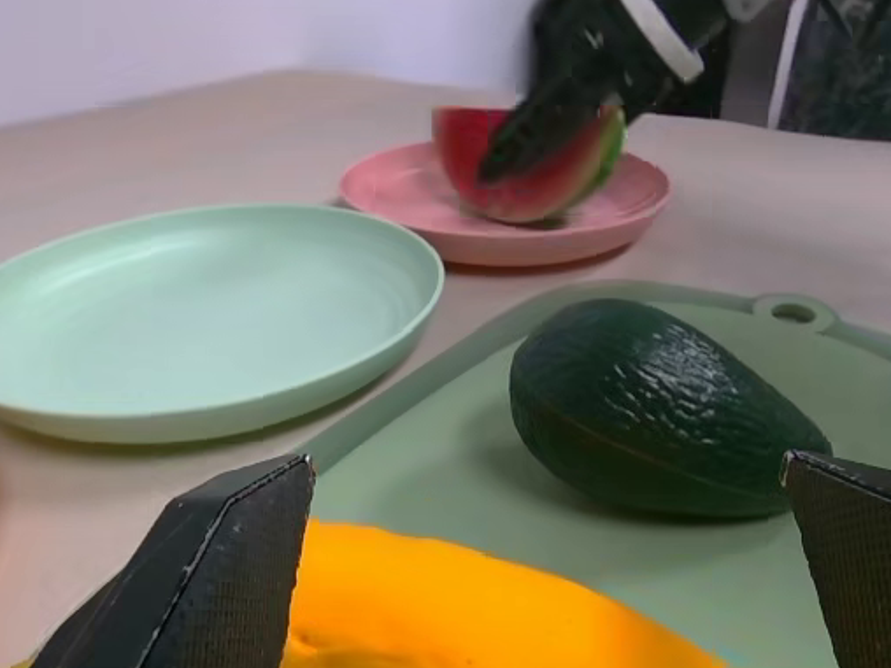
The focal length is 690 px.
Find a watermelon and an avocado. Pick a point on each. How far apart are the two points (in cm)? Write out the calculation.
Watermelon: pixel (541, 195), depth ≈ 36.5 cm
Avocado: pixel (634, 405), depth ≈ 17.7 cm
Difference across the image ≈ 11.5 cm
Depth difference = 36.5 - 17.7 = 18.8 cm
Straight-line distance = √(difference across the image² + depth difference²) = √(11.5² + 18.8²) = 22.0 cm
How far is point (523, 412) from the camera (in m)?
0.19
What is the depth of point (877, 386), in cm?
25.4
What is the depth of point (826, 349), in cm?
27.8
